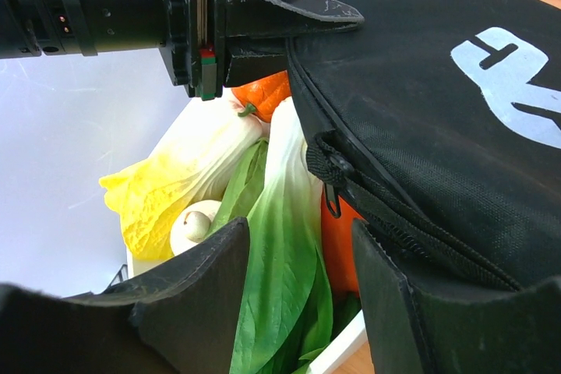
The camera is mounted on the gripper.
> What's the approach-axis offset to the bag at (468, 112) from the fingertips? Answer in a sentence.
The forward distance from the fingertips along the gripper's axis to the bag at (468, 112) is 0.039 m.
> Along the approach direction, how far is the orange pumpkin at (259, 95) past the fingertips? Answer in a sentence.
The forward distance from the fingertips along the gripper's axis to the orange pumpkin at (259, 95) is 0.230 m.
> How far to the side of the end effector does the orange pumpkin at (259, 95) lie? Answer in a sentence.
Lining my fingers up with the orange pumpkin at (259, 95) takes a sideways move of 0.046 m left.
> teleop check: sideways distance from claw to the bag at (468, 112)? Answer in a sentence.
Taken left-right from the claw, the bag at (468, 112) is located 0.079 m right.
